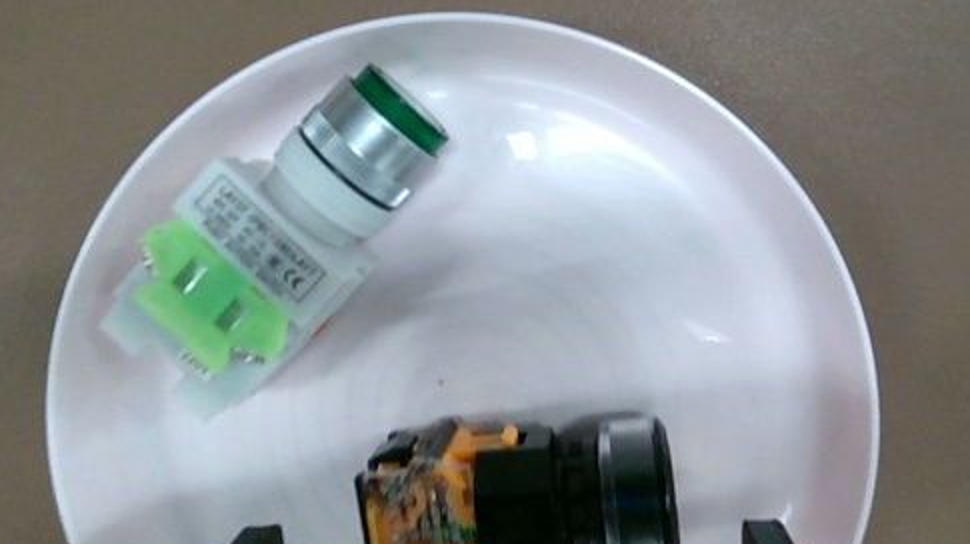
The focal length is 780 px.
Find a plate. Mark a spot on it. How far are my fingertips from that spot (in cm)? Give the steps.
Where the fingertips would meet: pixel (513, 536), depth ≈ 16.4 cm
Plate: pixel (607, 251), depth ≈ 18.2 cm
Forward = object depth − fingertip depth = 18.2 − 16.4 = 1.8 cm
Right of the fingertips ≈ 2.1 cm
Down from the fingertips ≈ -6.1 cm
Straight-line distance = √(forward² + right² + down²) = √(1.8² + 2.1² + (-6.1)²) = 6.7 cm
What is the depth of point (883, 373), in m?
0.19
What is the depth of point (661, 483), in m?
0.17
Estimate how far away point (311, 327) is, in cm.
16.5
